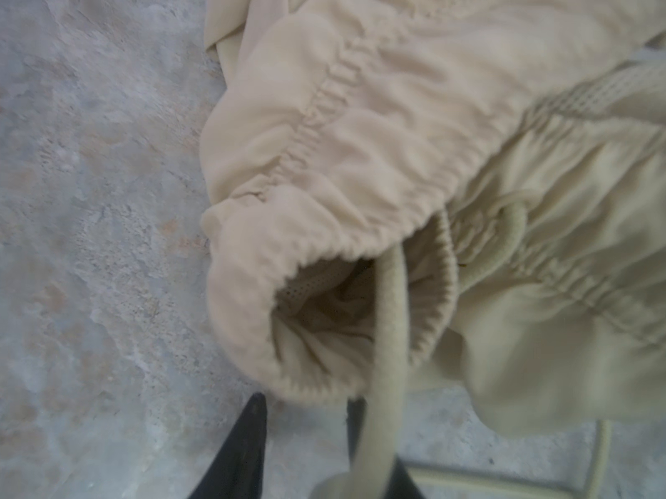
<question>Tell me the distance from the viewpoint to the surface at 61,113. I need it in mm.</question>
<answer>112 mm.</answer>
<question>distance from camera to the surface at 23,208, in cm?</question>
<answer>10.4 cm.</answer>
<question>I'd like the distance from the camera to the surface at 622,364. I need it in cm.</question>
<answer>8.3 cm.</answer>
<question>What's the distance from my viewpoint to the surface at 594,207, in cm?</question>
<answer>7.4 cm.</answer>
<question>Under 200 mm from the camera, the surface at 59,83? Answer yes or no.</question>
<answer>Yes.</answer>
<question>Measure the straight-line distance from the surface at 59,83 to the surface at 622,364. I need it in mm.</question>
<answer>224 mm.</answer>
